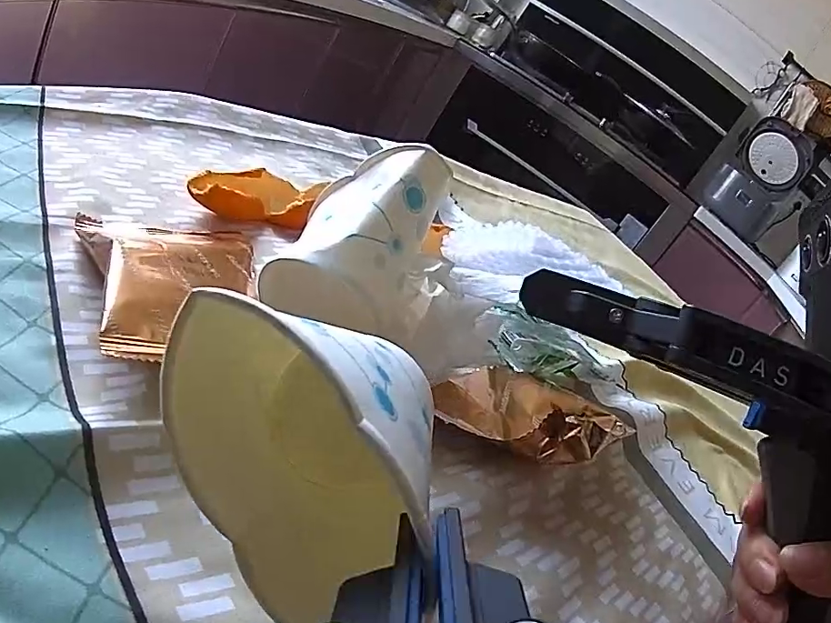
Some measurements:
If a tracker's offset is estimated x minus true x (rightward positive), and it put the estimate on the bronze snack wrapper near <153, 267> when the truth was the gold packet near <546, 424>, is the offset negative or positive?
negative
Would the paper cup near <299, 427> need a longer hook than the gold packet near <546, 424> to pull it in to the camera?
no
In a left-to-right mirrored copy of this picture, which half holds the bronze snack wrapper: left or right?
right
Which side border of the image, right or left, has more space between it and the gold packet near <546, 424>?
left
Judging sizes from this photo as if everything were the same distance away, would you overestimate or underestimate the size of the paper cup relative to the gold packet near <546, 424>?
overestimate
